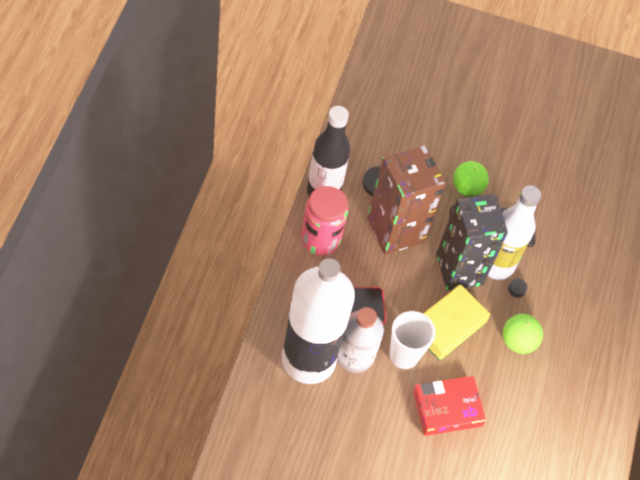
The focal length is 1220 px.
- What distance separates the cap at x=517, y=288 from the camera in feet?
- ~6.7 ft
- The jar at x=324, y=220: more than 3 ft from the lens or not? Reply YES or NO.
- YES
- Depth of the bottle at x=360, y=340 from the viewer in feet?
- ~6.2 ft
- please estimate depth for the sponge at x=455, y=321
Give it in feet.
- ~6.5 ft
